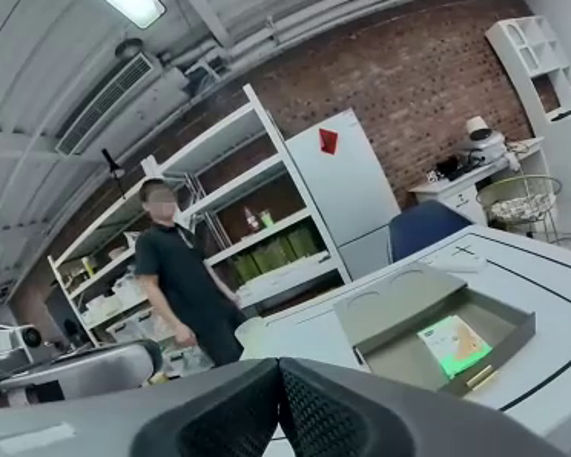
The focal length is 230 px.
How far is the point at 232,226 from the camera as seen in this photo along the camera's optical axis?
233.4 centimetres

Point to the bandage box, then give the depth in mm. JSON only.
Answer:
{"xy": [452, 345], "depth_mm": 282}

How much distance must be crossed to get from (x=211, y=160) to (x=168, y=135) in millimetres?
675

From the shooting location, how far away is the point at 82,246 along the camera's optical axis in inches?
81.41

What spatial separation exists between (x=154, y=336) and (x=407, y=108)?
10.872ft

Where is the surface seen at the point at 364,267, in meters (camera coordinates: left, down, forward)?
(-0.591, 0.289, 1.670)

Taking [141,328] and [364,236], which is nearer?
[364,236]

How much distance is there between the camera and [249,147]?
2213mm

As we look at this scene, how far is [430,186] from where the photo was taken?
5.946ft

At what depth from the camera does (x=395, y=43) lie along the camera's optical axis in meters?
1.908

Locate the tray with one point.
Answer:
(513,328)

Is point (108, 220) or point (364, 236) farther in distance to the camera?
point (108, 220)

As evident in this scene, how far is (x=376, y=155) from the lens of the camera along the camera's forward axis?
2118mm

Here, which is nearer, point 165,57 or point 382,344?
point 382,344

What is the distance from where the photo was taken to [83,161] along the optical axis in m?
2.328

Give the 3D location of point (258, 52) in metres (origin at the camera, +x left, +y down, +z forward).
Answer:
(0.236, -1.612, 1.851)

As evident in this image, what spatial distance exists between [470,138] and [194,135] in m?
2.584

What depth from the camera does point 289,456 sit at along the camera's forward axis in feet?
0.826

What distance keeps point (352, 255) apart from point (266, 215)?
706 millimetres
